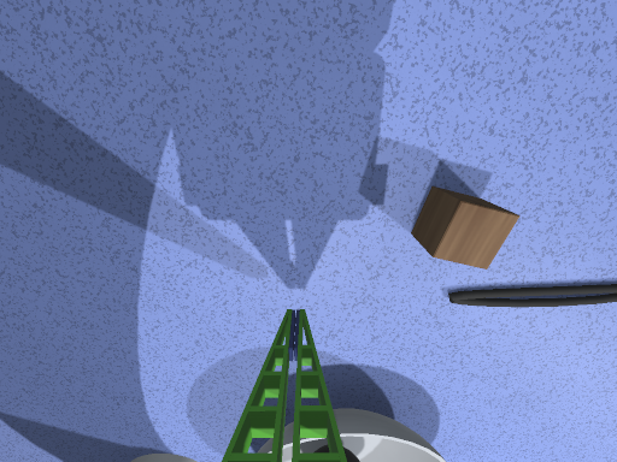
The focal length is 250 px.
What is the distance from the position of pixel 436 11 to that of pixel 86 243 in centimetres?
21.8

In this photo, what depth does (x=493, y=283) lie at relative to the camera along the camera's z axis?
0.162 m

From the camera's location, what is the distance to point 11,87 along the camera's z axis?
118mm

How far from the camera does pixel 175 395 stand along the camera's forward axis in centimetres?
20.6

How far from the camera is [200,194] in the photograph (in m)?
0.139

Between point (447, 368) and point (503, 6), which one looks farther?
point (447, 368)

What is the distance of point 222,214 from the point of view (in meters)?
0.143

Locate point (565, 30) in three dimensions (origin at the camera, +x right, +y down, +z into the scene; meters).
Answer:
(0.112, -0.087, 0.109)

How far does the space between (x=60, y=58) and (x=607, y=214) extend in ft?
0.960

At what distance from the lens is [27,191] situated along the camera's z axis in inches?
5.44

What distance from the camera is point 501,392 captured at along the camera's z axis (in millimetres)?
204

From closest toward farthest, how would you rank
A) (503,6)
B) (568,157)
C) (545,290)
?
(503,6), (568,157), (545,290)

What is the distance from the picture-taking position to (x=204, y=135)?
0.415 feet

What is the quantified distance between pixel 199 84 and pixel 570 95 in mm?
176

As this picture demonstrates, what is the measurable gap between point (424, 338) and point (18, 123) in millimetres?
269

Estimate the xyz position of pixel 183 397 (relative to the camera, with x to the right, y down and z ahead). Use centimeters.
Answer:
(-10.3, 13.8, 20.7)

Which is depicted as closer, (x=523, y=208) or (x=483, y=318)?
(x=523, y=208)
